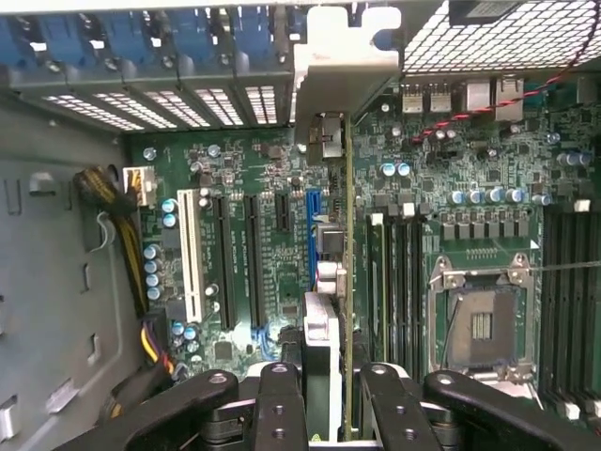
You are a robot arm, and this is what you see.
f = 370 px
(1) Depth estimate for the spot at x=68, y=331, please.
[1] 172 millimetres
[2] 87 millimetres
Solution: 1
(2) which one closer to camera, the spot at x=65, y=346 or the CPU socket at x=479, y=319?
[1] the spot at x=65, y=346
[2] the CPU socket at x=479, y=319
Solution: 1
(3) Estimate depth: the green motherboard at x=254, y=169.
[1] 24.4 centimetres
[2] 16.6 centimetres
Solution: 1
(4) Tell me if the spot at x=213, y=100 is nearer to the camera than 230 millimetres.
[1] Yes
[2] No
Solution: 1
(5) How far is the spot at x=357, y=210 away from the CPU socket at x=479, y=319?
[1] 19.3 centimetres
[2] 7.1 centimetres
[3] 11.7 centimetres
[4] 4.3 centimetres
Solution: 3
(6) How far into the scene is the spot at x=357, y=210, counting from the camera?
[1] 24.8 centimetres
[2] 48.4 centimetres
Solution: 1
